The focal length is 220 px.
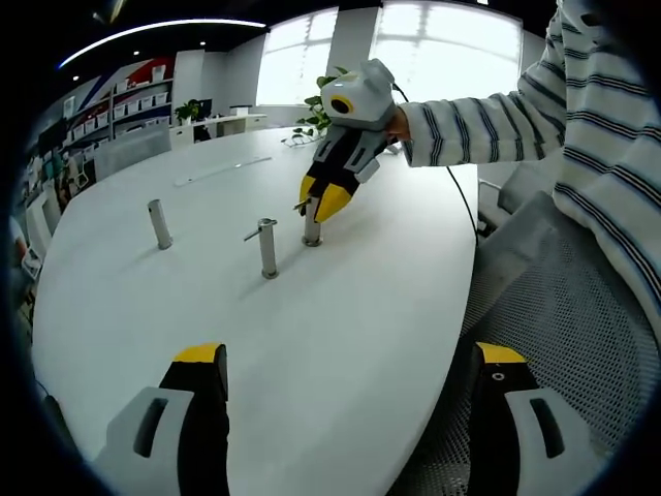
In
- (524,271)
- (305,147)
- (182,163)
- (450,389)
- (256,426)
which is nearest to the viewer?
(256,426)

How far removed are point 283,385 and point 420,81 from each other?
271.7 cm

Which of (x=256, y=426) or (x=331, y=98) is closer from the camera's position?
(x=256, y=426)

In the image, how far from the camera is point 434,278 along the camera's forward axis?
256mm

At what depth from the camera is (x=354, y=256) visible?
26.7 cm

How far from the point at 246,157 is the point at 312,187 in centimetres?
45.9

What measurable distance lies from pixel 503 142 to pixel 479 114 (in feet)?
0.175

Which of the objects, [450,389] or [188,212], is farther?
[188,212]

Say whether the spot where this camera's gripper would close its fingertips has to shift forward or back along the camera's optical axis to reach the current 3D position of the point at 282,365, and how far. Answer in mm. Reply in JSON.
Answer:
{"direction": "forward", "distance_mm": 33}

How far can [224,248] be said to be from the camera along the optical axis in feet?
0.797

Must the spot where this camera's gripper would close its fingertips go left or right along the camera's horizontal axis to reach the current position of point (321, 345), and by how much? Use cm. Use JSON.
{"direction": "left", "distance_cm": 2.3}

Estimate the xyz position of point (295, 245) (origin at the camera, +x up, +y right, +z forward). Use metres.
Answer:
(0.009, -0.061, 0.268)

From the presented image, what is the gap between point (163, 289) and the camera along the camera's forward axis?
17.3cm

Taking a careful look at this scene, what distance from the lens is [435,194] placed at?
0.516 metres

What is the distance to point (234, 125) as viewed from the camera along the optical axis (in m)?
2.647

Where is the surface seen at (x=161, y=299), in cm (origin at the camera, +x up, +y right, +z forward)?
(-4.8, -19.1, 16.4)

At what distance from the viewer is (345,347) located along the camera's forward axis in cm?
17.0

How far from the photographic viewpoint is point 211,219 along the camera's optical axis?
0.288m

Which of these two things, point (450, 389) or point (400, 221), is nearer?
point (450, 389)

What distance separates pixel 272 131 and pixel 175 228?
1020 mm

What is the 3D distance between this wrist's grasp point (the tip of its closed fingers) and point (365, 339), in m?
0.067

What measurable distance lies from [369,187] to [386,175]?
145 millimetres

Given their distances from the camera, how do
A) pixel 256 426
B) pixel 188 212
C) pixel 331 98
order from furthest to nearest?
pixel 188 212, pixel 331 98, pixel 256 426

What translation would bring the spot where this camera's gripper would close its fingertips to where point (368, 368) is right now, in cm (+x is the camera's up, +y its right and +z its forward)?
(-3.4, 1.5, 4.1)

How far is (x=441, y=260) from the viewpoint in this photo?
288mm

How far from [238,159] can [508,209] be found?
190.7 cm

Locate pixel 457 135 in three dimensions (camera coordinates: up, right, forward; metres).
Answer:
(0.157, 0.150, 0.235)
